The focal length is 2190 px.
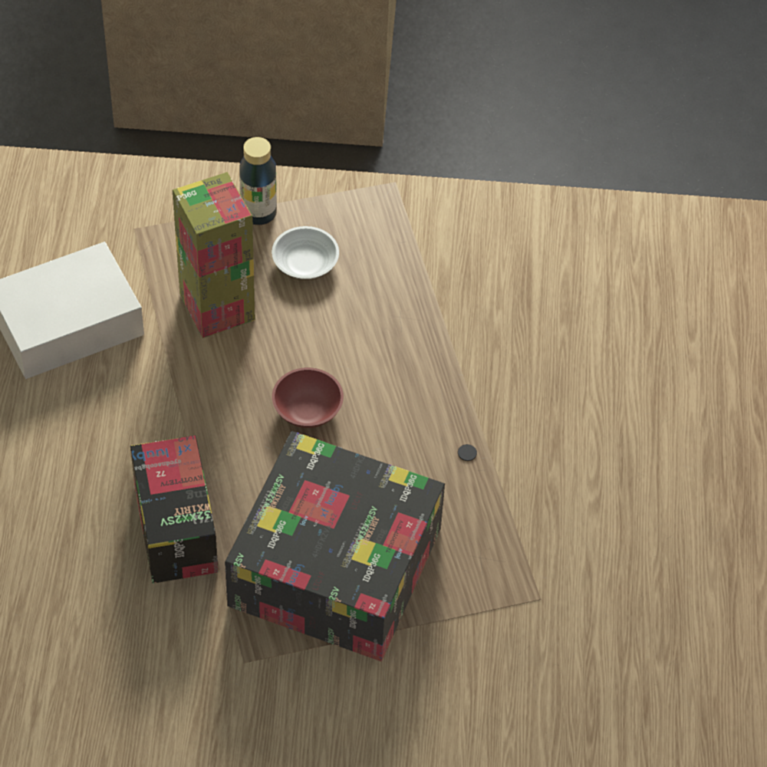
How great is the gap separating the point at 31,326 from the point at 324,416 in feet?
1.105

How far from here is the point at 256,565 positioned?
2182mm

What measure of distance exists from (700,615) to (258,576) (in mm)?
464

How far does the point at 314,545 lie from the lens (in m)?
2.197

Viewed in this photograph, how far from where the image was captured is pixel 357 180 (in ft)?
8.545

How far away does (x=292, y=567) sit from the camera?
85.88 inches

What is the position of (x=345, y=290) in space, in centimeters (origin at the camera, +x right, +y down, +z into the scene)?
(-4.3, -10.7, 250.5)

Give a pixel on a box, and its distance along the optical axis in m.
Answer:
(215, 254), 2.351 m

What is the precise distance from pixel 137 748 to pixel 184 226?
56.3 centimetres

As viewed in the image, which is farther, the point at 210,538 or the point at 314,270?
the point at 314,270

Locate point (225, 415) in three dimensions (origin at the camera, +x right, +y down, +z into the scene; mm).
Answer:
(-173, 35, 2397)

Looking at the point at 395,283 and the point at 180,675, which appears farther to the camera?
the point at 395,283

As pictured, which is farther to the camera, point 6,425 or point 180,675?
point 6,425

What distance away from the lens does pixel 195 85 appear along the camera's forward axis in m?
3.619

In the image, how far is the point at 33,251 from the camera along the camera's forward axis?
2.526 meters

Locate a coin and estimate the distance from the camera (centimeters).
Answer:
[467,452], 237.5 centimeters

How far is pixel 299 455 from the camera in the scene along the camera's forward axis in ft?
7.419

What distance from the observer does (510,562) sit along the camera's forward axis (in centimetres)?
229.7

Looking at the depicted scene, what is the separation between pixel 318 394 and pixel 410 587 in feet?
0.901
